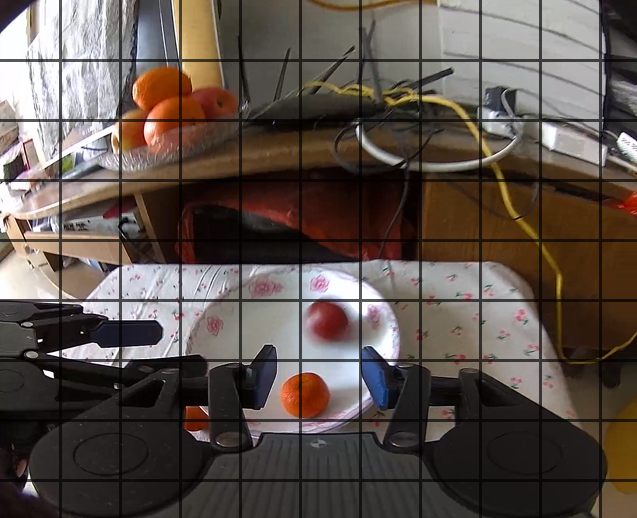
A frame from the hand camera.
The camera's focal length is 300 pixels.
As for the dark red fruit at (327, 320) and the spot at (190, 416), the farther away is the dark red fruit at (327, 320).
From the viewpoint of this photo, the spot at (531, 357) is 21.1cm away.
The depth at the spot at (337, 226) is 40.2cm.
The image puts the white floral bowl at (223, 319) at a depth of 27.4cm.
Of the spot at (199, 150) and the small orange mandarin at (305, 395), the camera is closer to the small orange mandarin at (305, 395).
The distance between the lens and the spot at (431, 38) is 41.1cm.
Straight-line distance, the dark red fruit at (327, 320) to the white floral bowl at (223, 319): 10.3cm.
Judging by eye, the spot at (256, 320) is 28.2cm from the camera.
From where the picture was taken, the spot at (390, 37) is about 43.8cm away.
